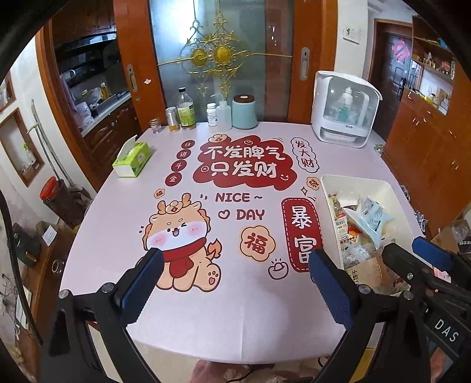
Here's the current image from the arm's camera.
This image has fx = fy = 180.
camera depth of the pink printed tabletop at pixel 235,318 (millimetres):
296
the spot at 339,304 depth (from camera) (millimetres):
65
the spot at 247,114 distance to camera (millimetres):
686
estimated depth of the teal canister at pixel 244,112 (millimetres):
679
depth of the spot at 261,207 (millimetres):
468
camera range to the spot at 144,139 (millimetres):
756
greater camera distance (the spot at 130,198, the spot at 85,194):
spot at 85,194
